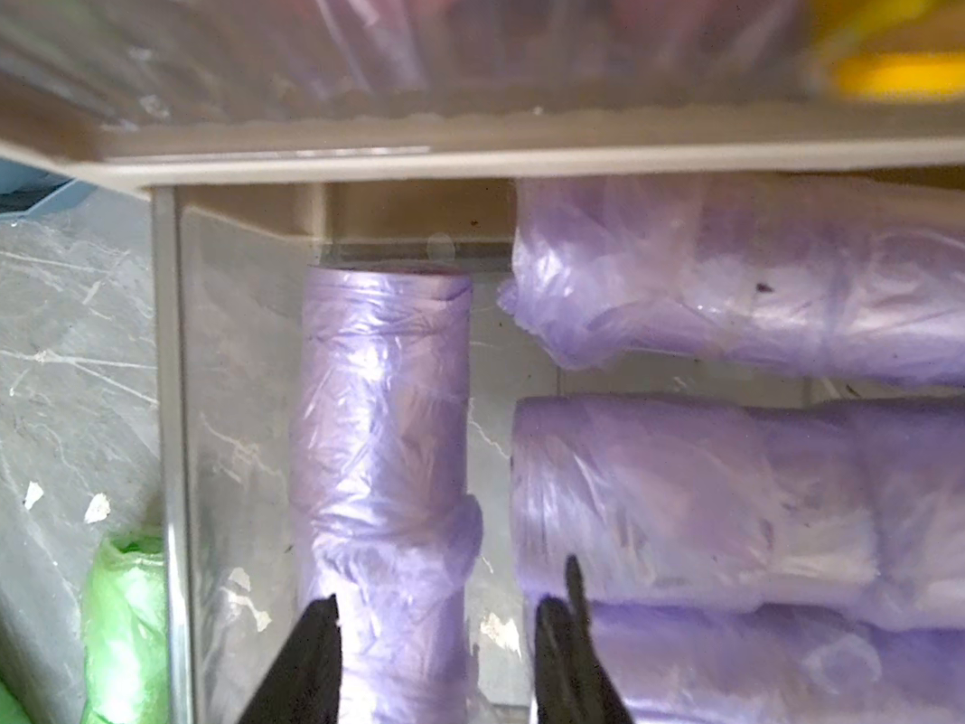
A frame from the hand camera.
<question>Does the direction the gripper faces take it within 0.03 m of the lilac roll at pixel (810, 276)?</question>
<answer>no</answer>
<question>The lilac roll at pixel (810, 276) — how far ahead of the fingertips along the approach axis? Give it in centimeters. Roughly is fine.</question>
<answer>About 3 cm, forward only.</answer>
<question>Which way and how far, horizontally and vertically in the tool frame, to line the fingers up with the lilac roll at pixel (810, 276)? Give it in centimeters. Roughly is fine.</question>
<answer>Shift 7 cm to the right and 4 cm up.</answer>
